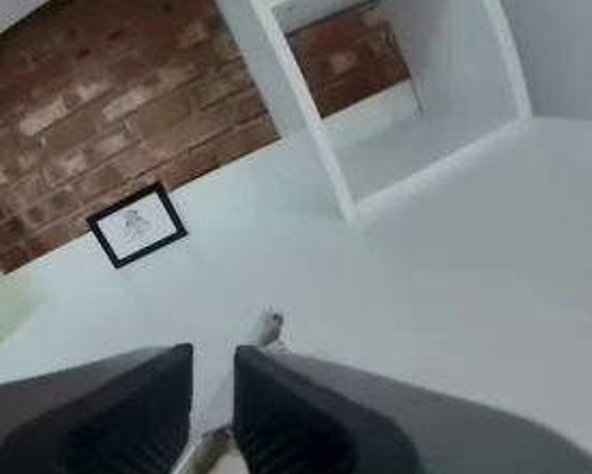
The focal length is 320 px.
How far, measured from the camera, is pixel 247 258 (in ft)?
1.314

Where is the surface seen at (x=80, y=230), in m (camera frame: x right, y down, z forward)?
(-0.455, -0.001, 0.588)

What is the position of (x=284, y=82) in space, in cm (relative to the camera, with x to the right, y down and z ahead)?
(-0.8, -16.9, 33.2)

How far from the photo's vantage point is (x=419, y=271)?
0.906 feet

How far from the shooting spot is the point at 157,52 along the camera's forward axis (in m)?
0.507

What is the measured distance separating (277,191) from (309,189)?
3.04 inches

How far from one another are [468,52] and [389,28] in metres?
0.276

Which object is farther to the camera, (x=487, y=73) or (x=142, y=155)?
(x=142, y=155)

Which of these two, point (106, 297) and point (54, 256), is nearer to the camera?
point (106, 297)

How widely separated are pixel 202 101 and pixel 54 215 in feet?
1.332

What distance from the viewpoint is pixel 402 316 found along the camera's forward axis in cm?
24.3

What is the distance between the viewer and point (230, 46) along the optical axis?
1.775ft

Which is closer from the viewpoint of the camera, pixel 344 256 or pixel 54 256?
pixel 344 256

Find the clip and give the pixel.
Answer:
[189, 468]

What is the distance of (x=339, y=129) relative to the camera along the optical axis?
0.574 metres

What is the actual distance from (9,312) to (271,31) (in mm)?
687

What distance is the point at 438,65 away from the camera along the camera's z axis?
473 millimetres

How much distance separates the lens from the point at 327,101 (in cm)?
62.8
